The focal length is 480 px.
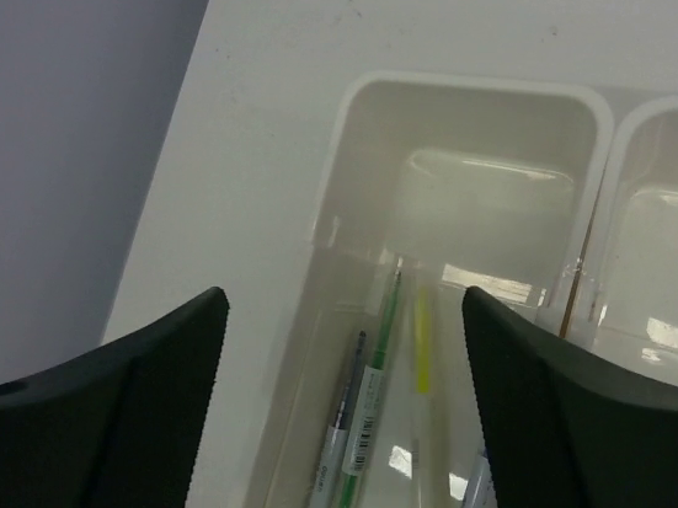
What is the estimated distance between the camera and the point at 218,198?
0.291m

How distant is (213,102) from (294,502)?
0.759 feet

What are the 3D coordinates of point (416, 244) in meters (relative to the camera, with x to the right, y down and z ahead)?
(0.036, -0.005, 0.224)

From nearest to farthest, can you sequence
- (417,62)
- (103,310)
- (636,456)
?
(636,456) < (417,62) < (103,310)

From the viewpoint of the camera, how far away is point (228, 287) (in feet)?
0.911

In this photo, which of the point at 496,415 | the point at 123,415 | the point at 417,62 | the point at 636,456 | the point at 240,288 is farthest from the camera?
the point at 240,288

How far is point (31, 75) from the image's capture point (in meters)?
0.281

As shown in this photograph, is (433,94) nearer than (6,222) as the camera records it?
Yes

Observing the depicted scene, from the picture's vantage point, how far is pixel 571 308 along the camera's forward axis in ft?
0.467

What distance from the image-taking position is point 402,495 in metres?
0.213

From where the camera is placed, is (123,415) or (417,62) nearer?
(123,415)

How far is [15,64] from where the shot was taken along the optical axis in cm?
27.3

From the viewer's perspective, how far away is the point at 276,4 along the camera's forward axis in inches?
11.49

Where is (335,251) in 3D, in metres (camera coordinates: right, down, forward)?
(-0.001, -0.001, 0.197)

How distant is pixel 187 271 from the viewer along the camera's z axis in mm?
294

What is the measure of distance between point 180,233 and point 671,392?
27.7 centimetres

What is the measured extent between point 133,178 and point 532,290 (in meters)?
0.283

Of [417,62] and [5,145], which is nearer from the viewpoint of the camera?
[417,62]

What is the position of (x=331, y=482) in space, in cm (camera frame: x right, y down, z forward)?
(-0.3, 10.5, 22.1)

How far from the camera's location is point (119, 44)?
31.8 cm

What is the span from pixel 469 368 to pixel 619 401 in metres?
0.146

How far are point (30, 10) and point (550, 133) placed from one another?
285mm

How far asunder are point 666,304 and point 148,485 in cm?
18.2
